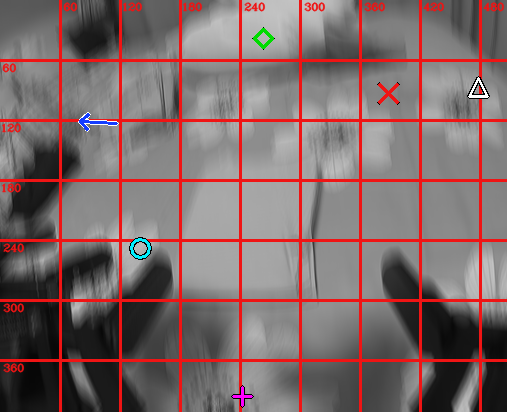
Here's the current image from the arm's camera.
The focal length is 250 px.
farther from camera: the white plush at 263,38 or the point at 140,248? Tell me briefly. Farther: the white plush at 263,38
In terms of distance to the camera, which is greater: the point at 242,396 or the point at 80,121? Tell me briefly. Farther: the point at 80,121
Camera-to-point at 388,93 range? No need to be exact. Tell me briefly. The camera is 46 cm from the point at 388,93.
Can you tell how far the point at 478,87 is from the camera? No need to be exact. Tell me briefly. Looks like 36 cm.
